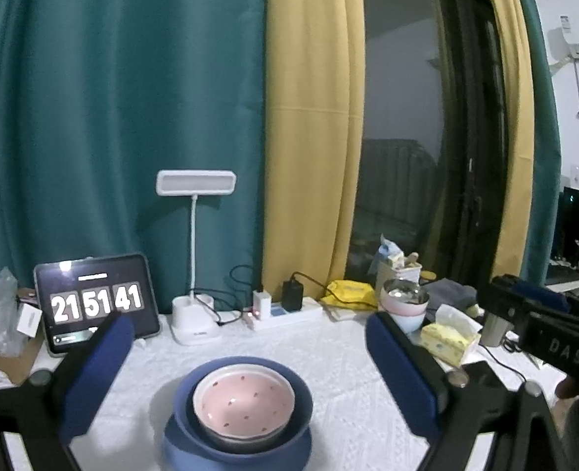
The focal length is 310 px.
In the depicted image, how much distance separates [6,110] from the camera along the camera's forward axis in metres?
0.38

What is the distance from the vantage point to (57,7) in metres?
0.35

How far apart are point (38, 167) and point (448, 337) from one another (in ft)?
2.98

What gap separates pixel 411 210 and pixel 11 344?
5.261ft

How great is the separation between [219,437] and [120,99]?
0.62 m

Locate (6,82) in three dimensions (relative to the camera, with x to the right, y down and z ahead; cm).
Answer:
(-57.3, -32.5, 36.0)

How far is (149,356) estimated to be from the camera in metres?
0.51

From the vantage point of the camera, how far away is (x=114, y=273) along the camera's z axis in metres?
0.54

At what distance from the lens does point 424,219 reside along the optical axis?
5.051 ft

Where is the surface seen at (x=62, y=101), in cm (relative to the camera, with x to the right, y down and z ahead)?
(-43.4, -26.7, 42.7)

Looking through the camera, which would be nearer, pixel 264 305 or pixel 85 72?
pixel 85 72

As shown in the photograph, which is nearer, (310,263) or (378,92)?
(310,263)

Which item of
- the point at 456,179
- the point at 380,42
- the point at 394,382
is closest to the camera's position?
the point at 394,382

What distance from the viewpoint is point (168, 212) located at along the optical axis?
1.964 ft

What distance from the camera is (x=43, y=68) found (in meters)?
0.38

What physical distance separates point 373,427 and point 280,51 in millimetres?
729

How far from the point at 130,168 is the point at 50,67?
11.44 inches

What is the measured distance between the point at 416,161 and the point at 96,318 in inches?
56.39

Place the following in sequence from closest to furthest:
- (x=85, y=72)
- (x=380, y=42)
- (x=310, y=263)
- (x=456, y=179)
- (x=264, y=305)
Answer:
(x=85, y=72), (x=264, y=305), (x=310, y=263), (x=380, y=42), (x=456, y=179)

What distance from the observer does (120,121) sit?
1.721 feet

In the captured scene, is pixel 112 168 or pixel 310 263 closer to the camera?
pixel 112 168

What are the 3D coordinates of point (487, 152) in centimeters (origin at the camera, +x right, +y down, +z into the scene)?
(90.5, -35.7, 111.7)

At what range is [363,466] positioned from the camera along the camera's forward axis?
0.32m
